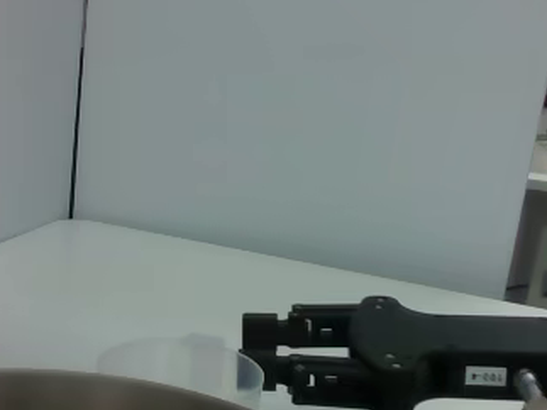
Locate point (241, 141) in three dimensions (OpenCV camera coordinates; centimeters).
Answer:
(-2.9, -5.7, 92.6)

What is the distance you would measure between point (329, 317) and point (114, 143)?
1.618ft

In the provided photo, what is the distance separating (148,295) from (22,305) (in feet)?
0.327

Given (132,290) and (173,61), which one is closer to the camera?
(132,290)

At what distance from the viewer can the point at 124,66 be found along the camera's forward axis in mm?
934

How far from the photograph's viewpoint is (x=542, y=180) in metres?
1.883

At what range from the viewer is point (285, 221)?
932mm

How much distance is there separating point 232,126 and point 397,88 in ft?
0.479

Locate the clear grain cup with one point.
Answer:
(170, 360)

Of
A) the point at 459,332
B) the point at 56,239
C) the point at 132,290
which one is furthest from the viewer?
the point at 56,239

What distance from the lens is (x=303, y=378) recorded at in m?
0.474

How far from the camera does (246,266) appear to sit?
0.876m

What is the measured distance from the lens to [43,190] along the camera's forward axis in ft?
2.984

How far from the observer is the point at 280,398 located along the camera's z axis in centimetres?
60.5

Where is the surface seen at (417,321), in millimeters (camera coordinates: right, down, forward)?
(67, 54, 486)

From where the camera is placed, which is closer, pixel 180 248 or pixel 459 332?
pixel 459 332

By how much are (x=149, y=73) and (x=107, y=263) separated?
0.637 ft

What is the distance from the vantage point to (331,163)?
91.4 centimetres
